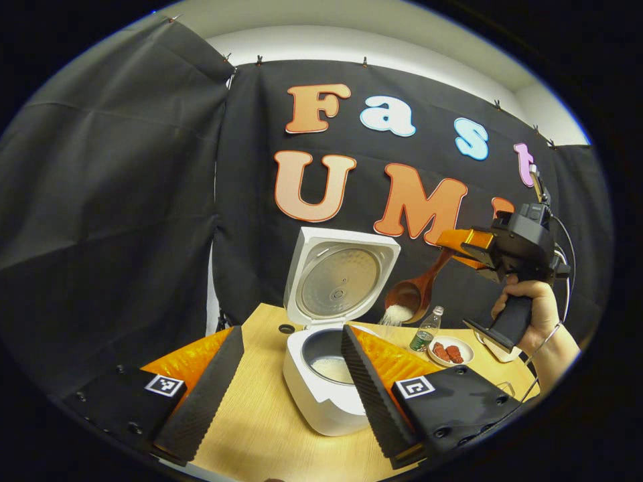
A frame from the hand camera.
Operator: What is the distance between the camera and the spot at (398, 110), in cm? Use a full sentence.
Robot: The distance from the camera to the spot at (398, 110) is 70.6 centimeters.
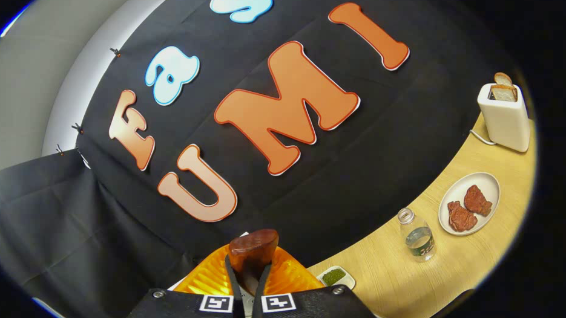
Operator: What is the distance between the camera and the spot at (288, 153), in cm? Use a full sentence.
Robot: The distance from the camera to the spot at (288, 153) is 58.8 centimeters.
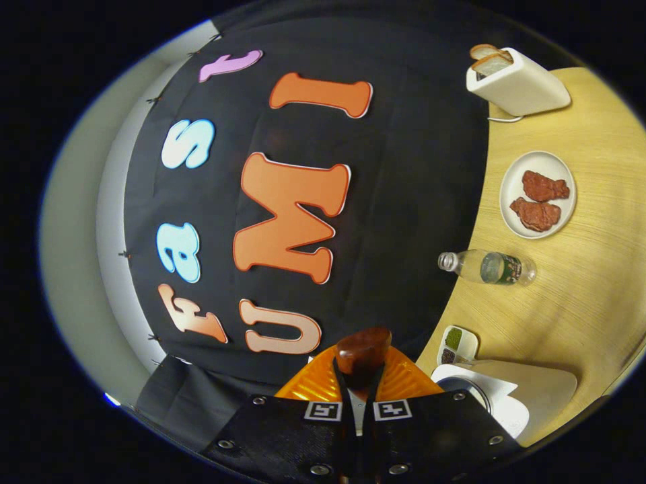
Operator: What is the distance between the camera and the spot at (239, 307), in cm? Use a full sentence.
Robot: The distance from the camera to the spot at (239, 307) is 69.3 centimeters.
